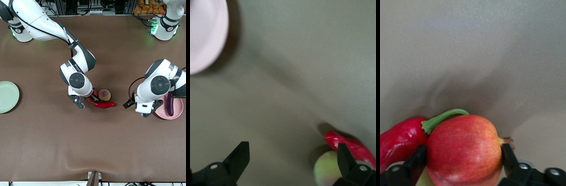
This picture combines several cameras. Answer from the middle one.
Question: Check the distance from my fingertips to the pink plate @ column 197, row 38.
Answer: About 0.243 m straight-line.

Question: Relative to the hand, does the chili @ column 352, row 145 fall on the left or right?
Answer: Right for the chili @ column 352, row 145.

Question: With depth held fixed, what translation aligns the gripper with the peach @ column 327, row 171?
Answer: 0.054 m right and 0.087 m down should do it.

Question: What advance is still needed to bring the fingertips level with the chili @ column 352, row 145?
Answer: Estimated 0.107 m.

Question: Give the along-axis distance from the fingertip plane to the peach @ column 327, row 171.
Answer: The peach @ column 327, row 171: 0.102 m.

